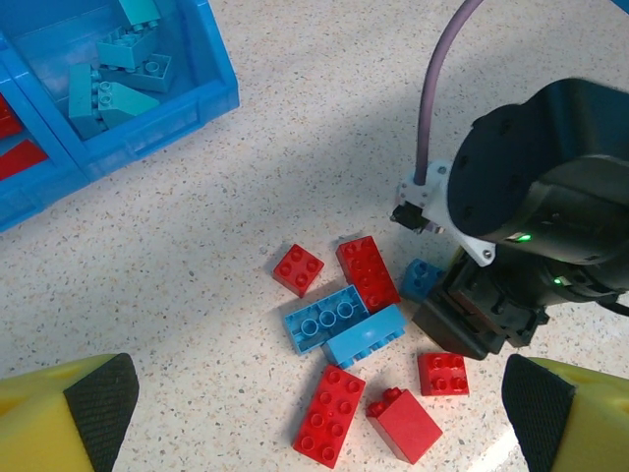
In a frame centered on the red four-stud square with image x pointing right, is the x coordinate of the small red square brick located at (298, 268) negative or positive?
Answer:
negative
Reading the photo as a north-up map, which of the long red brick located at (329, 413) or the small red square brick located at (298, 268) would you reach first when walking in from its northern edge?
Answer:
the small red square brick
If the wrist camera were aimed at the long red brick located at (329, 413), which way should it pan to aim at the red four-stud square, right or left?
Answer:
right
To drag a selection box from the center of the red four-stud square to the center of the small red square brick located at (298, 268) in top-origin pixel coordinates, would the y displacement be negative or positive?
Answer:
negative
